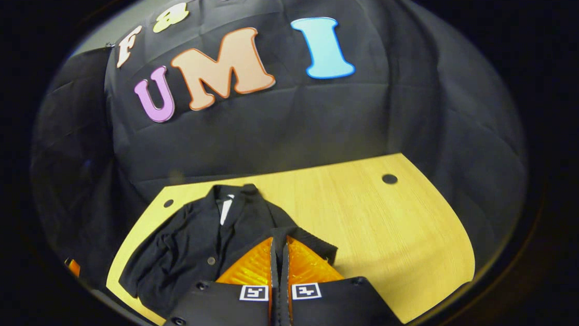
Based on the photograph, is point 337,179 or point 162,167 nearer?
point 337,179

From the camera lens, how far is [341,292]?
0.05 meters

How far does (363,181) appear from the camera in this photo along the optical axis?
0.48m

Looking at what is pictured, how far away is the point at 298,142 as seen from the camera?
2.057 feet

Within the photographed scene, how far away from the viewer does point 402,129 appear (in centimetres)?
54.2

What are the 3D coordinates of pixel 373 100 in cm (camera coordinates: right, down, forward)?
(29.4, -25.3, 50.9)

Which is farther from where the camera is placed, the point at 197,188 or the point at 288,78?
the point at 197,188

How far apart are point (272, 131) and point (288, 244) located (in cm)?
54.1

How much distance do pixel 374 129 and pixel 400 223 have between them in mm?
388

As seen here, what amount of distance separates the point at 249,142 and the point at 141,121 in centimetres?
63.6

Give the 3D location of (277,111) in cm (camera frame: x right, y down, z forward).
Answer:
(-3.8, -20.7, 58.1)

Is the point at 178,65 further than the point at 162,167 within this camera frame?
No

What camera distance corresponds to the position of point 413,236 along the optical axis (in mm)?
270

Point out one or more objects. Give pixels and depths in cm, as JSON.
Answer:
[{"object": "wooden table", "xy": [386, 226], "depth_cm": 32.0}, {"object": "jacket", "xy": [190, 241], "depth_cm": 34.2}]

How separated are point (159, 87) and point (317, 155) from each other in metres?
0.77

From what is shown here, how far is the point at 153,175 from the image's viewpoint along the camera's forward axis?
782 millimetres

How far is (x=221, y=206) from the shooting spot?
46.1 centimetres

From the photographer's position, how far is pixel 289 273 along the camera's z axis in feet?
0.27
